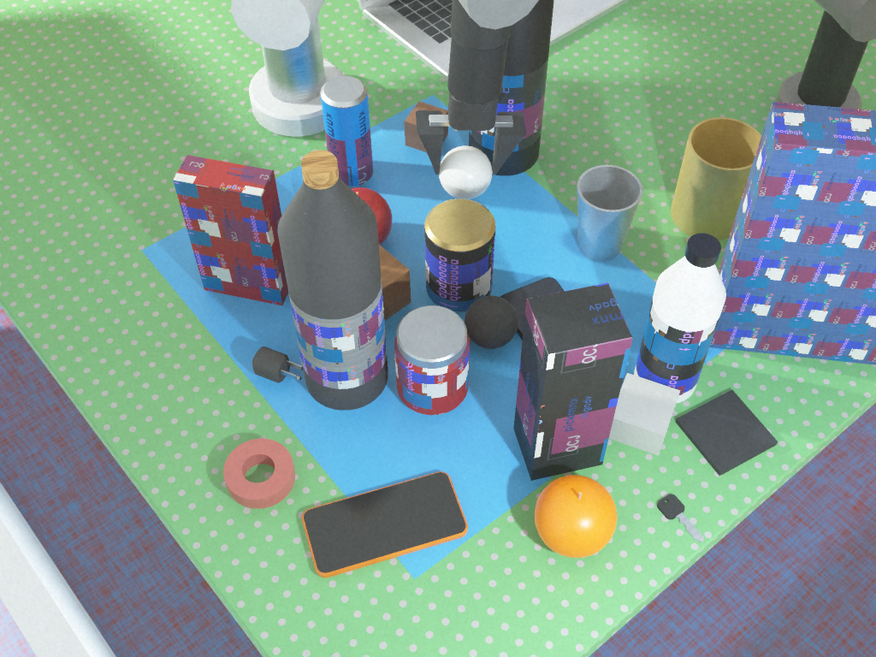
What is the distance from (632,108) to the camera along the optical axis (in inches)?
54.30

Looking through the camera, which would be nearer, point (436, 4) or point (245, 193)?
point (245, 193)

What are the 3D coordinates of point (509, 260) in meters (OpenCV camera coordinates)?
(0.082, -0.078, 1.225)

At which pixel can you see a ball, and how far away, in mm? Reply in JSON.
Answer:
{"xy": [465, 172], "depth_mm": 1160}

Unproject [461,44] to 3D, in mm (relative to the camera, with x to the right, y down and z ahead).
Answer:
(23, -275, 1035)

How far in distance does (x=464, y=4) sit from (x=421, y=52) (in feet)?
1.517

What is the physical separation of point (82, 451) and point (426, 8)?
38.76 inches

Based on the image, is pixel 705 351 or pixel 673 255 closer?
pixel 705 351

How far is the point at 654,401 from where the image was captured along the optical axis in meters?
1.064

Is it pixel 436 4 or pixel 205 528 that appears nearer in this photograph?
pixel 205 528

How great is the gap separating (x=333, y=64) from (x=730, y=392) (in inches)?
25.93

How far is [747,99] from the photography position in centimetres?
138.8

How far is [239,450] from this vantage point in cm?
105.5

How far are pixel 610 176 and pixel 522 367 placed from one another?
30.9 cm

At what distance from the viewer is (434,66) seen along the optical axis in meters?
1.416

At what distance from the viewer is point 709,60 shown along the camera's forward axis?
1.435 m

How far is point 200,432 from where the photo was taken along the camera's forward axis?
3.576 ft

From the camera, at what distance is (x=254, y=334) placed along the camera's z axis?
3.816 feet
